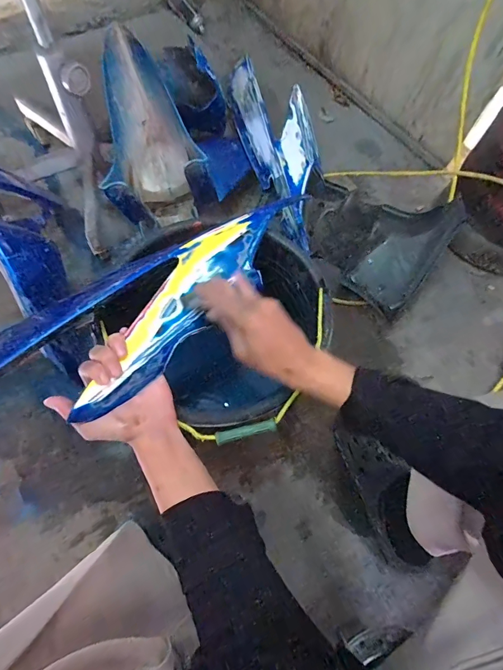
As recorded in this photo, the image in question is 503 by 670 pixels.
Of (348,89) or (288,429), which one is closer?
(288,429)

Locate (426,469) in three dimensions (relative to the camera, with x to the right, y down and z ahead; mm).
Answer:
(191, 147, 410)

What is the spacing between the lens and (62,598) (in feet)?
1.12

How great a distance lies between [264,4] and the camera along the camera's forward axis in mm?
1336

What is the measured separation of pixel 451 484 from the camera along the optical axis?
0.39 meters

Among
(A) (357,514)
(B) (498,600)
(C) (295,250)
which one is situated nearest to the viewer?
(B) (498,600)

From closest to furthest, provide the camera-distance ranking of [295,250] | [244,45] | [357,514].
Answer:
[295,250] < [357,514] < [244,45]

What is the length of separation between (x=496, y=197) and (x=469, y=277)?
180mm

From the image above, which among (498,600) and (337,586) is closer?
(498,600)

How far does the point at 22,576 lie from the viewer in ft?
2.02

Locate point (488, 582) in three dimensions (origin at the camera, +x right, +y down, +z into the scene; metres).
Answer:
(0.235, 0.245, 0.371)

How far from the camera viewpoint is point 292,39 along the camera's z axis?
127.9 centimetres

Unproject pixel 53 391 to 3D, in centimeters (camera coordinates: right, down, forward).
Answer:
(-38.1, 10.9, 72.3)

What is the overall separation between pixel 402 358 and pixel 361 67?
0.93 m

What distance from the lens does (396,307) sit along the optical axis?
80.3cm

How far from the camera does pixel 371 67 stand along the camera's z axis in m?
1.12

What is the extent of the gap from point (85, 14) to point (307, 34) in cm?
76.2

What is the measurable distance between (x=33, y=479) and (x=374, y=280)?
2.522 ft

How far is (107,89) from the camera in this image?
2.522 feet

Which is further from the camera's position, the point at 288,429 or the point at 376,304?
the point at 376,304

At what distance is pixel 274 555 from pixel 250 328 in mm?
457

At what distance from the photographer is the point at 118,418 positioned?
1.323ft

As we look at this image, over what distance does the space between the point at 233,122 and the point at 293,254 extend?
23.08 inches
